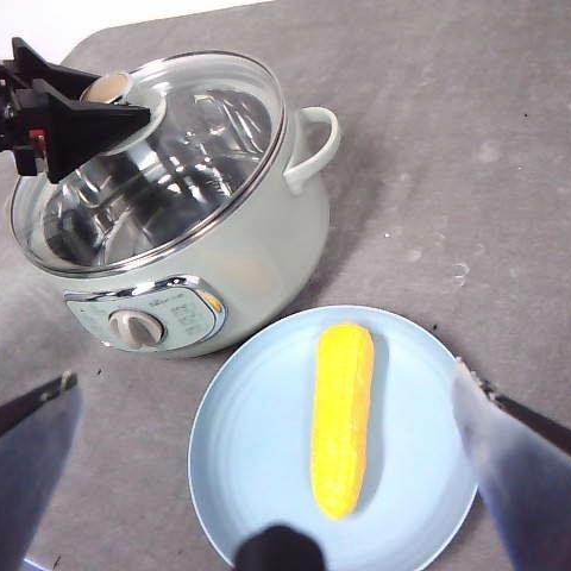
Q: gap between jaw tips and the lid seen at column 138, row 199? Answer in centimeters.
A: 41.1
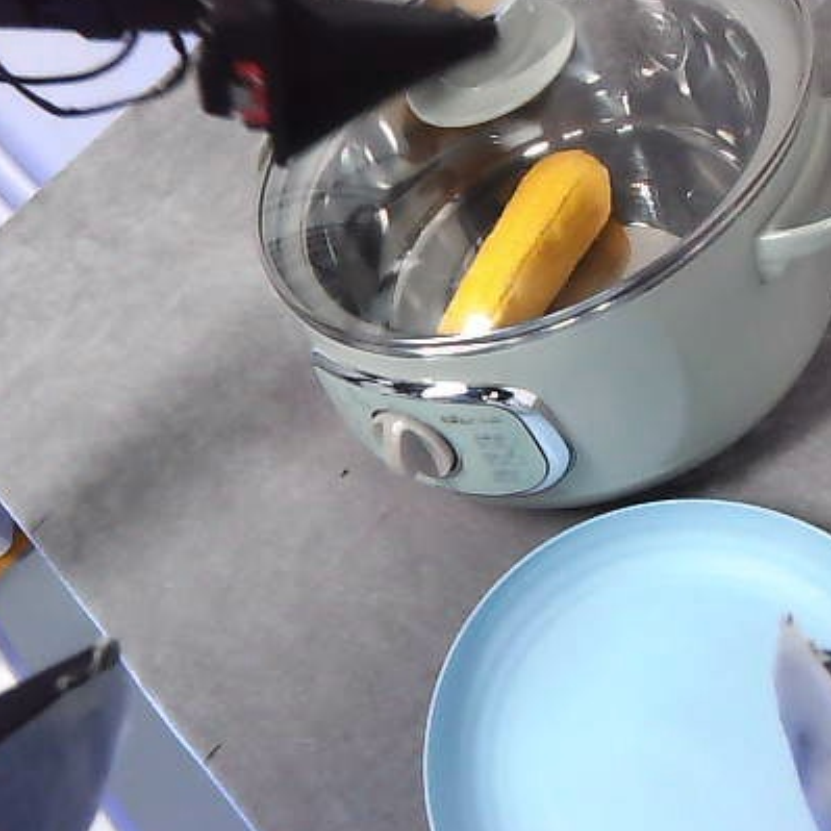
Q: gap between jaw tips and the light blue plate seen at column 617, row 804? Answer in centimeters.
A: 25.7
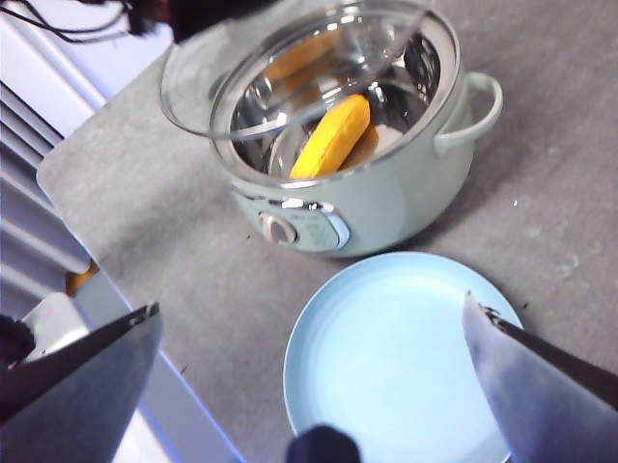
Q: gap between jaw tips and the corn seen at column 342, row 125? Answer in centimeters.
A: 33.2
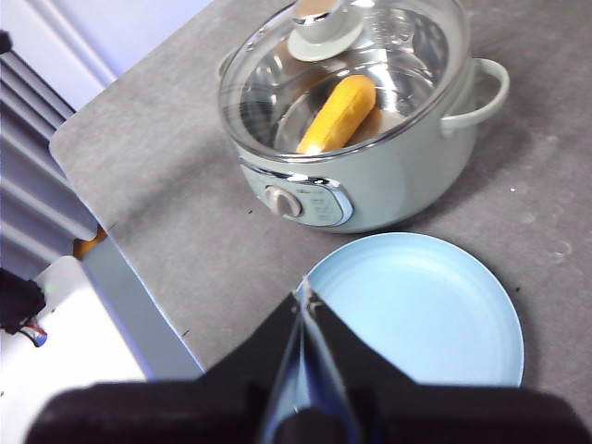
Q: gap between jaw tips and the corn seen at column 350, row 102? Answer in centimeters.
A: 33.7
